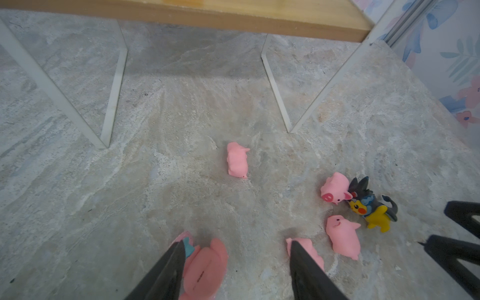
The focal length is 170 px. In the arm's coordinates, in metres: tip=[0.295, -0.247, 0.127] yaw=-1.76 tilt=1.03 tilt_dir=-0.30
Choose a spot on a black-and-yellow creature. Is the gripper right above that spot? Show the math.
Black-and-yellow creature: at (371, 207)
Going straight down, the gripper lands at: (221, 254)
Error right in the picture ≈ 0.190 m
Error up in the picture ≈ 0.049 m
Picture right, in the arm's axes = (cos(yaw), sin(yaw)) = (cos(-1.76), sin(-1.76)) = (-0.188, -0.982)
Picture up, in the arm's axes = (-sin(yaw), cos(yaw)) = (0.982, -0.188)
Move = error right · picture right + error up · picture up = 0.190 · (-0.188, -0.982) + 0.049 · (0.982, -0.188) = (0.012, -0.196) m
Goal = tip + move = (0.295, -0.247) + (0.012, -0.196) = (0.307, -0.443) m
Distance to move = √(0.012² + (-0.196)²) = 0.196 m
Lined up (within 0.02 m)? 0.196 ≥ 0.02, so no
